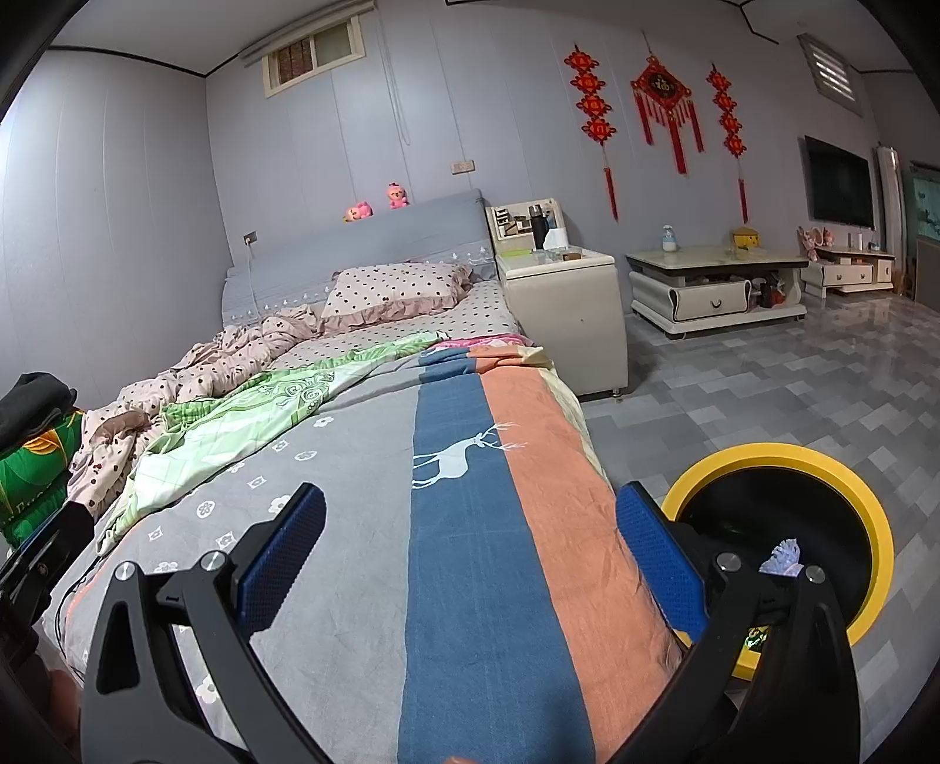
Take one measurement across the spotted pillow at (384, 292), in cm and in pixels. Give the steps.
True size: about 80.2 cm
Edge pixels: (323, 306), (469, 274)
Apparent size = sqrt((469 - 323)^2 + (306 - 274)^2) = 149 px
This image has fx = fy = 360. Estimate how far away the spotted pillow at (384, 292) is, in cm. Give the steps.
Depth = focal length * true size / apparent size = 360 * 80.2 / 149 = 193.8 cm
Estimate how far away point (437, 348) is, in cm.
93.1
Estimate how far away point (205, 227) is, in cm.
203.8
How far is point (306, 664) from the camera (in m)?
0.226
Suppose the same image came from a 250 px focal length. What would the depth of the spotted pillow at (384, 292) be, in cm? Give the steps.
Depth = focal length * true size / apparent size = 250 * 80.2 / 149 = 134.6 cm
